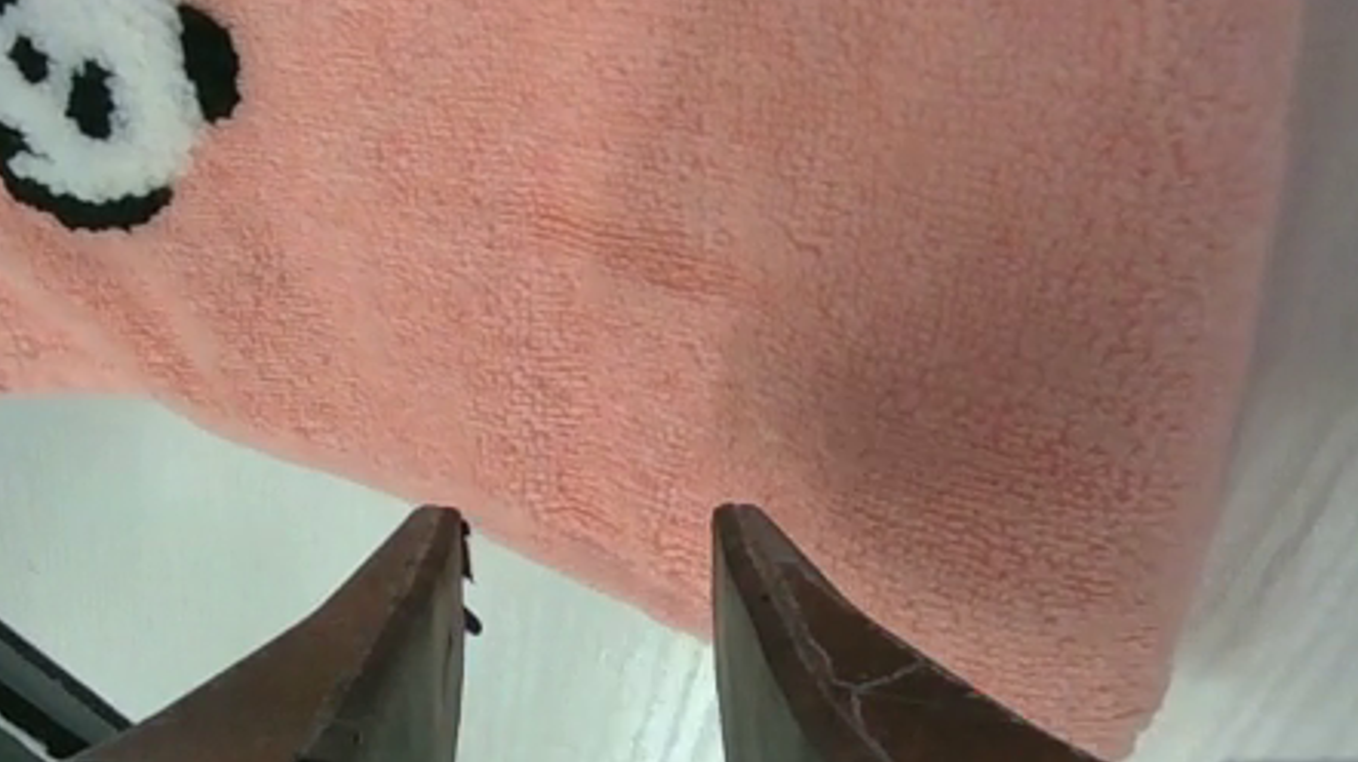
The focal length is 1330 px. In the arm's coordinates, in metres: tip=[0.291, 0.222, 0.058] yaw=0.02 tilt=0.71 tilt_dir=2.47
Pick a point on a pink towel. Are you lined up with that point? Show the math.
Pink towel: pixel (536, 66)
Spot straight below the gripper: (718, 419)
Error right in the image ≈ -0.027 m
Error up in the image ≈ 0.043 m
Image right, in the arm's axes = (cos(yaw), sin(yaw)) = (cos(0.02), sin(0.02)) = (1.000, 0.020)
Image up, in the arm's axes = (-sin(yaw), cos(yaw)) = (-0.020, 1.000)
Move = error right × image right + error up × image up = -0.027 × (1.000, 0.020) + 0.043 × (-0.020, 1.000) = (-0.028, 0.042) m
Target = tip + move = (0.291, 0.222) + (-0.028, 0.042) = (0.263, 0.264) m
Distance to move = √((-0.028)² + 0.042²) = 0.050 m
Lined up (within 0.02 m)? 0.050 ≥ 0.02, so no
